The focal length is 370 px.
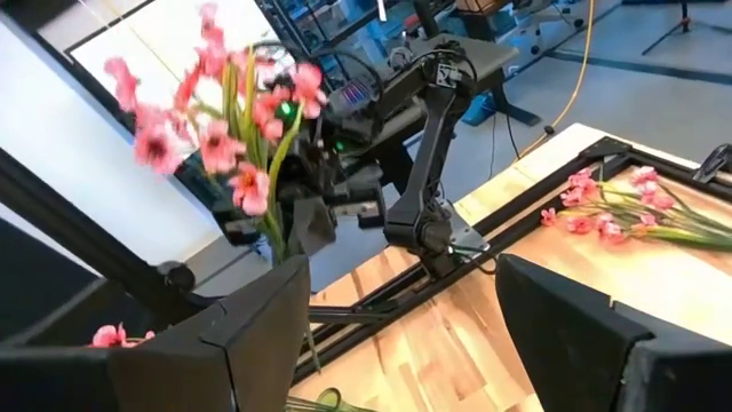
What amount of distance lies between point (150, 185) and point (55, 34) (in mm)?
1200

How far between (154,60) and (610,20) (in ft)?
10.958

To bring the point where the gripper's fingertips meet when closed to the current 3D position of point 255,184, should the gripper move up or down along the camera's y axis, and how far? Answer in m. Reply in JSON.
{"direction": "up", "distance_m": 0.035}

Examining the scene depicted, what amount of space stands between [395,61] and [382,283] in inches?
29.98

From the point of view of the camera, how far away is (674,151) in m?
1.647

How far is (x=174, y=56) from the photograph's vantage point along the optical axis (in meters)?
2.517

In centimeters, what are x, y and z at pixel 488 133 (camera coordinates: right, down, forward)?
(78.8, -49.6, 253.0)

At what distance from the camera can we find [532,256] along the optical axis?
59.8cm

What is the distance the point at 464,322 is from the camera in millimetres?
574

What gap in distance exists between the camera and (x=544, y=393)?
0.270 ft

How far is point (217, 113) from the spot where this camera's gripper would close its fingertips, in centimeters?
22.8

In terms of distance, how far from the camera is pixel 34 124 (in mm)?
2575

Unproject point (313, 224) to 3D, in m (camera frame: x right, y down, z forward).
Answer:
(-0.059, 0.019, 0.372)

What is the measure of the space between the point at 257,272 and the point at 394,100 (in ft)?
7.868

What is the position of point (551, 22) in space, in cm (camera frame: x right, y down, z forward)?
(157.0, -161.6, 324.3)

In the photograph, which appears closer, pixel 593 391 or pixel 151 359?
pixel 151 359

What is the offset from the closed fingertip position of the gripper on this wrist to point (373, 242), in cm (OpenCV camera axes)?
(-0.9, 19.8, 214.0)

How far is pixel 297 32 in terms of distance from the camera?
3.083 metres

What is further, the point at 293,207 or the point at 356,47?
the point at 356,47

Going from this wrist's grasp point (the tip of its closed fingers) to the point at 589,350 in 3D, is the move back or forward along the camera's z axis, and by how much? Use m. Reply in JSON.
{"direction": "back", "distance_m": 0.042}

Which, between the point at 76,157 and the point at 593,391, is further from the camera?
the point at 76,157

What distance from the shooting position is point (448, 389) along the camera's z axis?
1.667 feet

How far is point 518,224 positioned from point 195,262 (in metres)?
3.351

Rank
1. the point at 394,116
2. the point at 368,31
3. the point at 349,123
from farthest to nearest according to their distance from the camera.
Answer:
the point at 368,31 → the point at 394,116 → the point at 349,123

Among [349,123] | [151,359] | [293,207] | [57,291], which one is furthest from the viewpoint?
[57,291]

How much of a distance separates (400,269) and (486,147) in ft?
6.186

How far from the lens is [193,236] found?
3.268 m
